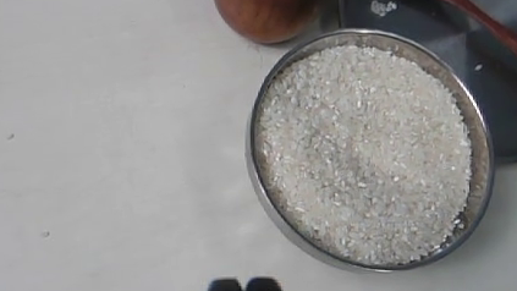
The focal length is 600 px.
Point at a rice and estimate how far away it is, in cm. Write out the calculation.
Location: (362, 139)
Edges: (258, 155), (469, 155)
Apparent span = 469 − 258 = 211 px
Physical span ≈ 12.3 cm
Depth = focal length × physical span / apparent span = 600 × 12.3 / 211 = 35.0 cm
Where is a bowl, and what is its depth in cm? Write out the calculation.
Location: (364, 38)
Edges: (247, 150), (493, 150)
Apparent span = 493 − 247 = 246 px
Physical span ≈ 13.9 cm
Depth = focal length × physical span / apparent span = 600 × 13.9 / 246 = 33.9 cm
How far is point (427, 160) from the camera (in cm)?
33.9
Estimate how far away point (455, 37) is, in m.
0.43
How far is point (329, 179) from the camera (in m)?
0.32
